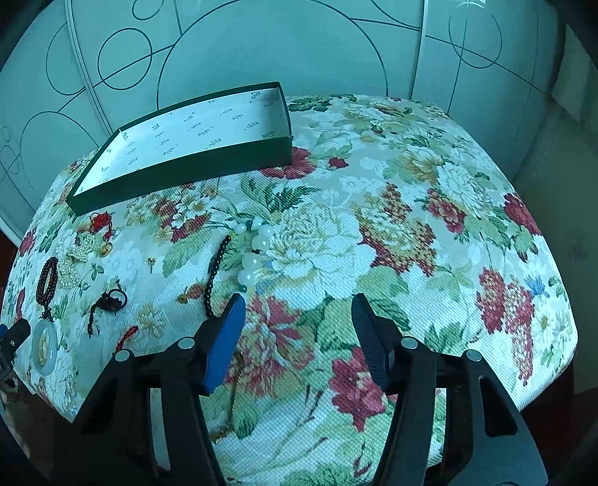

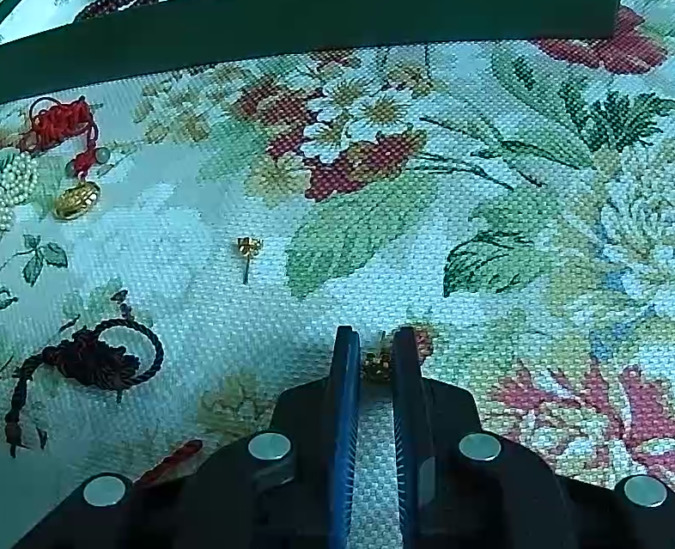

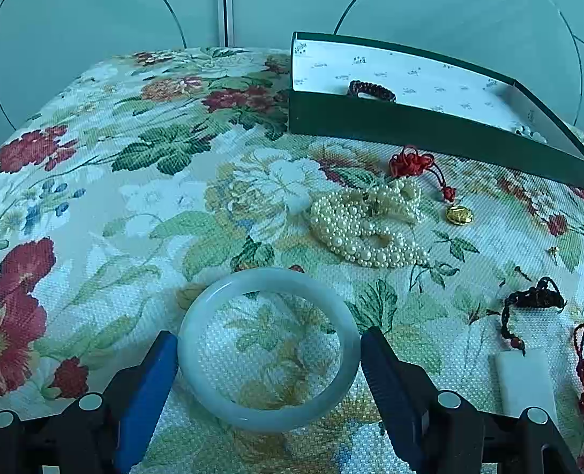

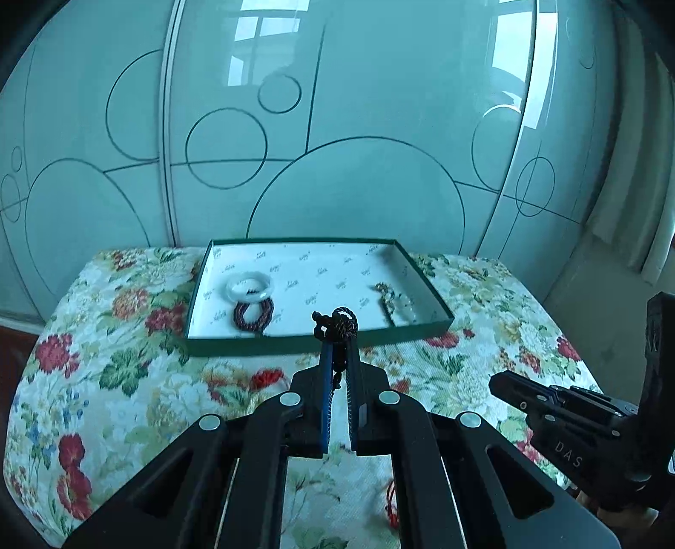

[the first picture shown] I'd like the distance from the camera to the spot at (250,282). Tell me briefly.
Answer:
159 mm from the camera.
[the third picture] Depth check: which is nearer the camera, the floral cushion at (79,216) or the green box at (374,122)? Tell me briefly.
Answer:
The floral cushion is in front.
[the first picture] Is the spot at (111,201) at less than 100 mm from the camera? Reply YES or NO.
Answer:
NO.
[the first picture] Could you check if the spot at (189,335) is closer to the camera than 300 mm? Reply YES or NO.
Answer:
YES.
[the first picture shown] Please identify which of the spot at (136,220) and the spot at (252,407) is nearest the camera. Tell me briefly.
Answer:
The spot at (252,407) is the nearer one.
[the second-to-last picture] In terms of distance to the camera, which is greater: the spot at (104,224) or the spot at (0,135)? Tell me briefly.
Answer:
That would be the spot at (0,135).
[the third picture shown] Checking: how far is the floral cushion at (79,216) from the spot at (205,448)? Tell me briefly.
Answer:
158 mm or so.
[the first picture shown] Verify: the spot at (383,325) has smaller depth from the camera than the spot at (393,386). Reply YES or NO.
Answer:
NO.
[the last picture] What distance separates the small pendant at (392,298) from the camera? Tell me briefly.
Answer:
Around 387 mm.
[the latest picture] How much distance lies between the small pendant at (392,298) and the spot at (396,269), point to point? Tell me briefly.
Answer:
About 87 mm, straight-line.
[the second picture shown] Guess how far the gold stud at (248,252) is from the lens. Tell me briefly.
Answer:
157 mm, roughly.
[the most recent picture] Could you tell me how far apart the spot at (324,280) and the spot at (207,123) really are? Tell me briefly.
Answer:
~335 mm
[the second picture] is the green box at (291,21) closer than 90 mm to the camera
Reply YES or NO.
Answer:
NO.
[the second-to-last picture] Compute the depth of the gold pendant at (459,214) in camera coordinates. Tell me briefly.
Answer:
I'd say 191 mm.
